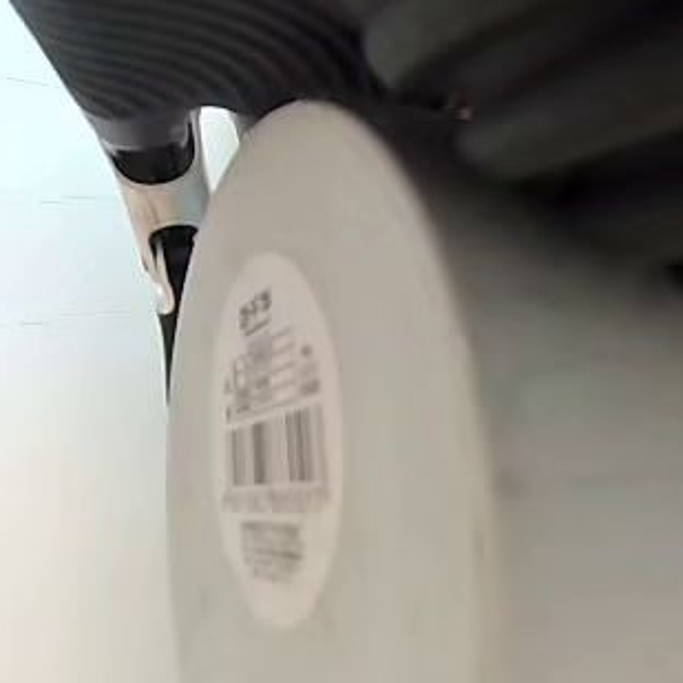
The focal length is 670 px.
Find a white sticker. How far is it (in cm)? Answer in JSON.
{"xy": [277, 363], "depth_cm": 8.3}
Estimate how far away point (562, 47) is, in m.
0.062
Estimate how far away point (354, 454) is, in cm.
7.0
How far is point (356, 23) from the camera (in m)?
0.074
